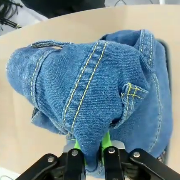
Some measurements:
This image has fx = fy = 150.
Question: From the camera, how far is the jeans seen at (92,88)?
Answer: Seen from the camera, the jeans seen at (92,88) lies at a depth of 9.4 centimetres.

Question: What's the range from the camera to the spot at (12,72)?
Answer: The spot at (12,72) appears at a camera distance of 10.8 centimetres.

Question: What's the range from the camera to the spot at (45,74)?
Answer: The spot at (45,74) lies at roughly 9.8 centimetres from the camera.

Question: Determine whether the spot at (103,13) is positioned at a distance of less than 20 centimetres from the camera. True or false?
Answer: false

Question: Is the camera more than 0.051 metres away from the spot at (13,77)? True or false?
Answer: true

